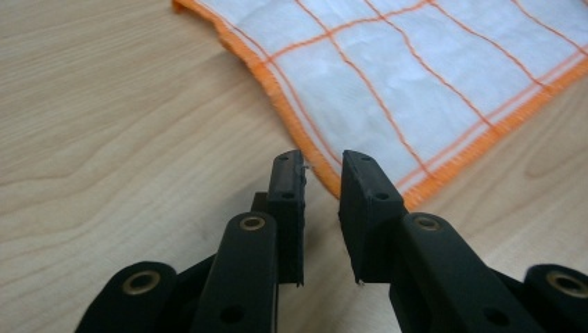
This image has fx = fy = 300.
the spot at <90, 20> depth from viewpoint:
17 cm
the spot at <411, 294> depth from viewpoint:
6 cm
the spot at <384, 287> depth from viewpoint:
11 cm
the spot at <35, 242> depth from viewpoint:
12 cm
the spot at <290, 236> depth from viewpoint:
8 cm
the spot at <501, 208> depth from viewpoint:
13 cm
